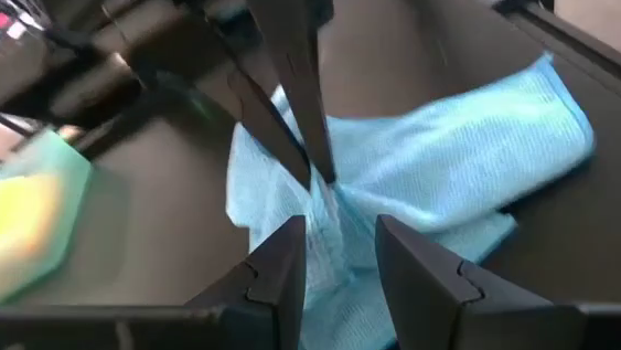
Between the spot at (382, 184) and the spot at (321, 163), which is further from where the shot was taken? the spot at (382, 184)
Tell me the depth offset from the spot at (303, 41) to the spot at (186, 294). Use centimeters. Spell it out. fourteen centimetres
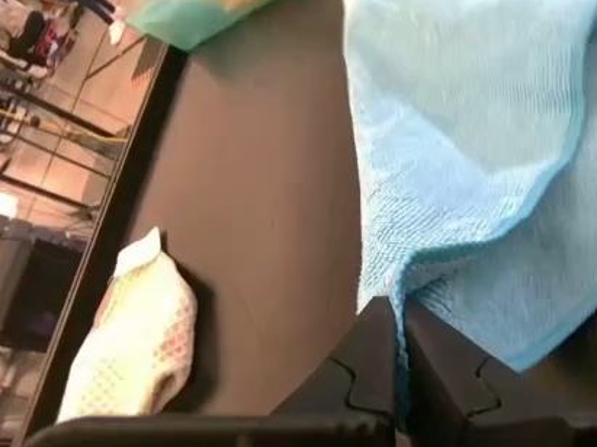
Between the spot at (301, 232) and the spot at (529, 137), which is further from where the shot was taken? the spot at (301, 232)
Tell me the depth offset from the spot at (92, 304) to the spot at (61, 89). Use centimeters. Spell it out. three hundred eighty-six centimetres
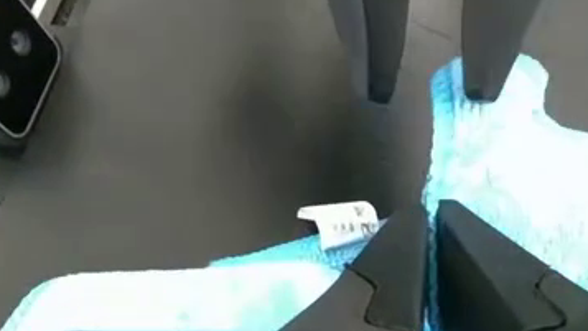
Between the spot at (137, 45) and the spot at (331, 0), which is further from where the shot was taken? the spot at (137, 45)
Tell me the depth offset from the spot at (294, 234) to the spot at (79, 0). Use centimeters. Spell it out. five centimetres
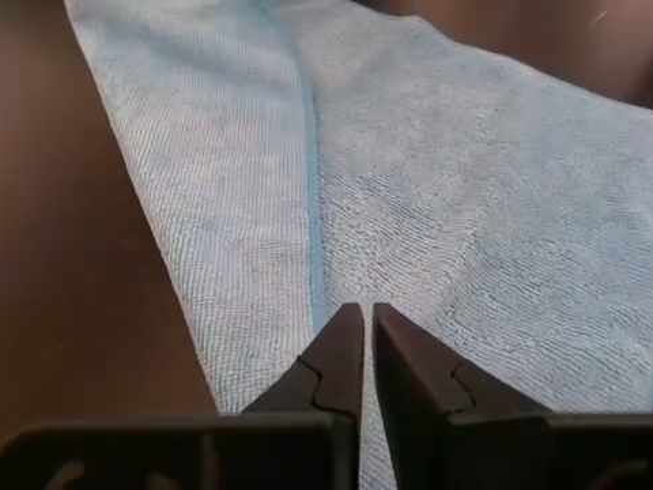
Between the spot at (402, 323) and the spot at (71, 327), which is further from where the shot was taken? the spot at (71, 327)
